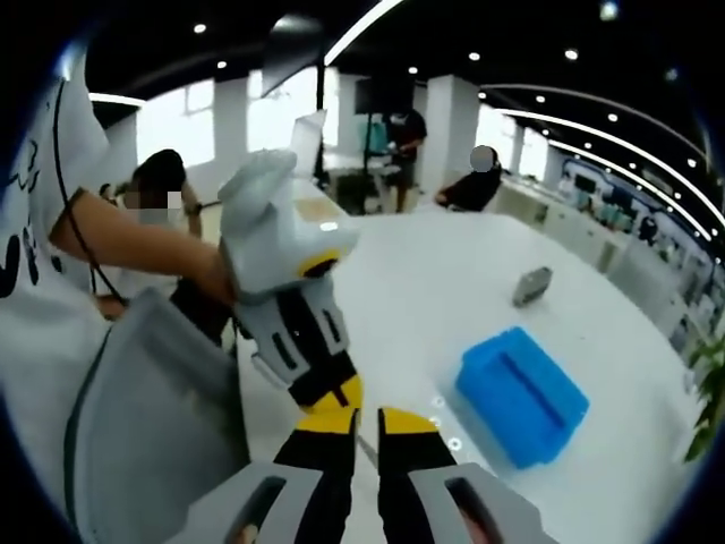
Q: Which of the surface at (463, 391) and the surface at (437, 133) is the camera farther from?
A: Looks like the surface at (437, 133).
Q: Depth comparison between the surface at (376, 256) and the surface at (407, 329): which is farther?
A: The more distant is the surface at (376, 256).
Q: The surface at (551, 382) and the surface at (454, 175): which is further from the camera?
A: The surface at (454, 175) is further away.
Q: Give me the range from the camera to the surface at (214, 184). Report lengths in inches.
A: Maybe 125.9in.
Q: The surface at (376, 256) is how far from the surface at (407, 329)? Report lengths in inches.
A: It comes to 9.1in.
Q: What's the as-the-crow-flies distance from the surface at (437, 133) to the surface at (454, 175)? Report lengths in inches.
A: Straight line: 30.6in.
